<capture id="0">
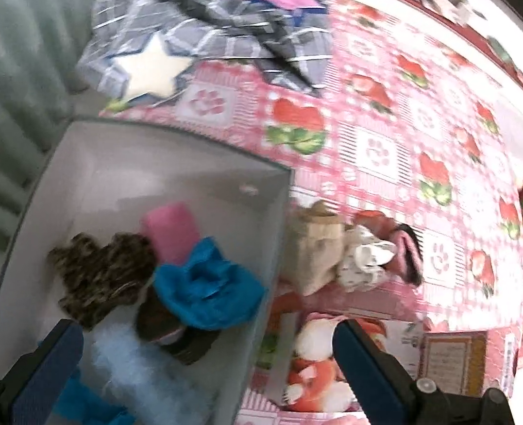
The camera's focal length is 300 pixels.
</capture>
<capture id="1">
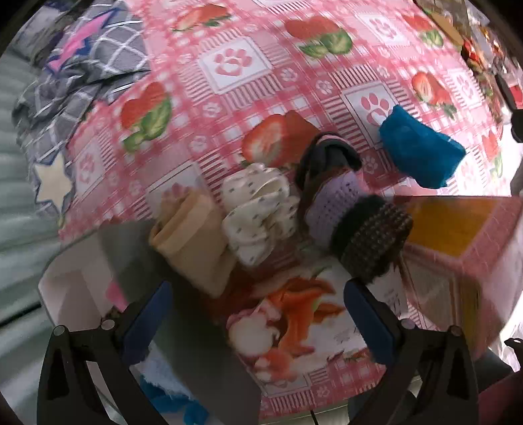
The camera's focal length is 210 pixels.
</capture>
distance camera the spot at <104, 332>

0.053 meters.

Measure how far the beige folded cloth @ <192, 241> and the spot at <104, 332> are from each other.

0.085 meters.

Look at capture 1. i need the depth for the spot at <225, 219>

0.133 meters.

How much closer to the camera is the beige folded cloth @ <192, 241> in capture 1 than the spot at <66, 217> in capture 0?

0.121 meters.

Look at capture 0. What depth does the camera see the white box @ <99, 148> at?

0.258 meters.

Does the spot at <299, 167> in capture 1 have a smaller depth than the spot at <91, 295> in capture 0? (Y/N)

Y.

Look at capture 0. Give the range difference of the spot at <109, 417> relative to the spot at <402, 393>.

0.135 meters.

